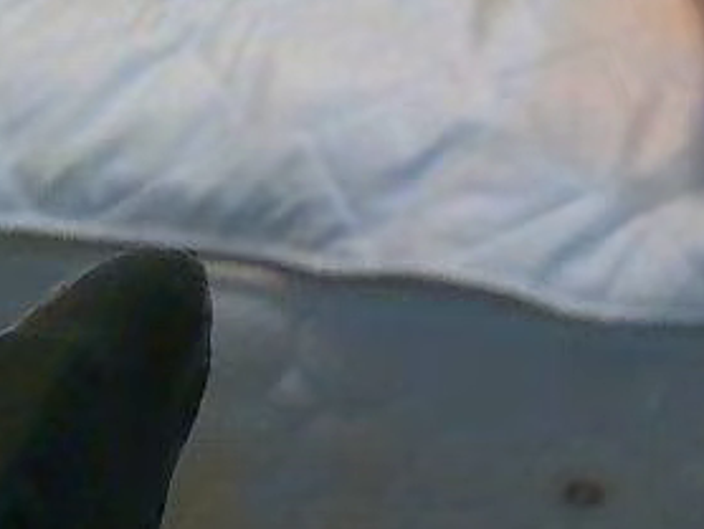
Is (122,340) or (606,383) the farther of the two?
(606,383)

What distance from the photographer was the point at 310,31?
0.615 m

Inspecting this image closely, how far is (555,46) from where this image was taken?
0.607 m

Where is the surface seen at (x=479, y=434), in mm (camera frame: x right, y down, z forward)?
(73, 95, 584)

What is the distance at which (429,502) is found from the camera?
61.8 centimetres

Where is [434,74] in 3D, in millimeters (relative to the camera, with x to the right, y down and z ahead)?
(47, -107, 579)

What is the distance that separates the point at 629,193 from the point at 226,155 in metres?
0.212

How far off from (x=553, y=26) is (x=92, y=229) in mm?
298

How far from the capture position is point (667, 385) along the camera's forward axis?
21.62 inches

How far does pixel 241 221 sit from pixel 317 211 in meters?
0.040

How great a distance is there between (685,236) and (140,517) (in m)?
0.472

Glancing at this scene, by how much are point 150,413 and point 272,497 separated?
22.11 inches

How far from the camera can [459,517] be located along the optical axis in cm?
62.2

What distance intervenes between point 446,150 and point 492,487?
202mm

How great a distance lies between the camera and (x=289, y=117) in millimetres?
560

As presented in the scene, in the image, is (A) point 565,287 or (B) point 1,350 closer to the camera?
(B) point 1,350

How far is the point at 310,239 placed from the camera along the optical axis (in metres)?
0.543

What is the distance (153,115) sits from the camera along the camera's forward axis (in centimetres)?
56.6

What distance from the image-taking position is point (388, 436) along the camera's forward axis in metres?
0.594

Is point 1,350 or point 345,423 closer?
point 1,350

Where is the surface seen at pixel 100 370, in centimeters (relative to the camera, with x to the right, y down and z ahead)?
(-1.8, 0.8, 7.8)
